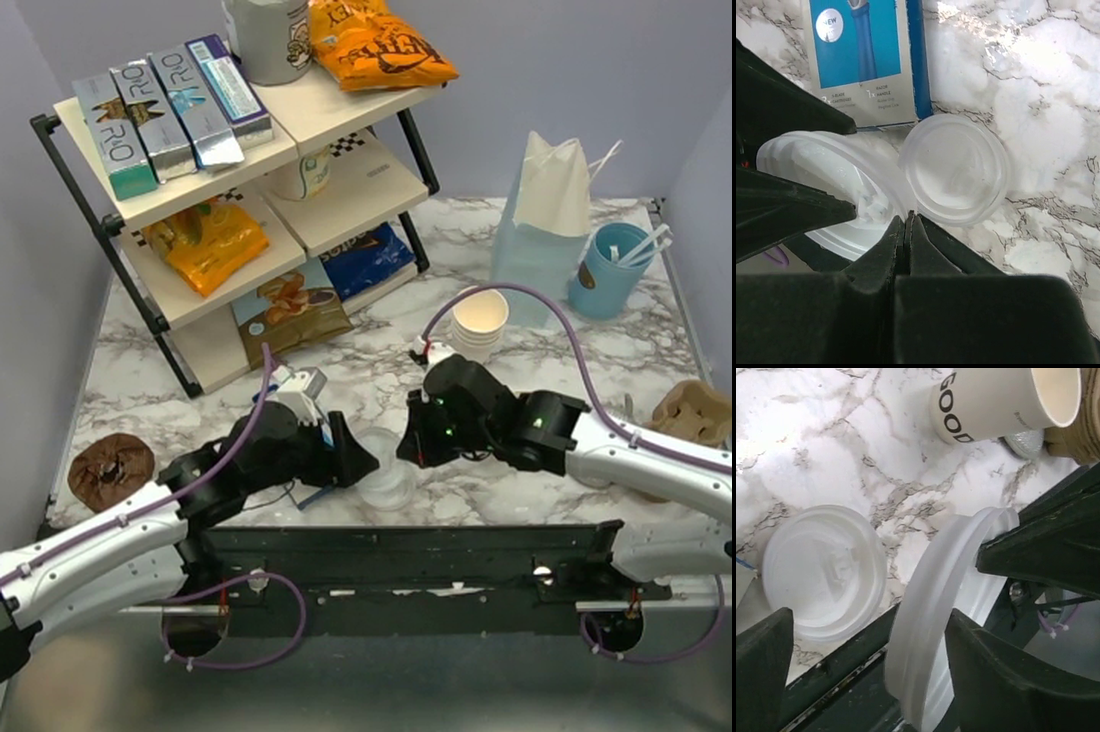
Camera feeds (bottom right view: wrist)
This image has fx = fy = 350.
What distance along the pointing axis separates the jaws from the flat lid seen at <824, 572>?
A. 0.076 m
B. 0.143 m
A.

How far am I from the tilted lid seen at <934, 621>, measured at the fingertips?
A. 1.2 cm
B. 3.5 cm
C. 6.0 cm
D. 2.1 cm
B.

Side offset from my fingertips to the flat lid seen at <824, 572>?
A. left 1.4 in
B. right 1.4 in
A.

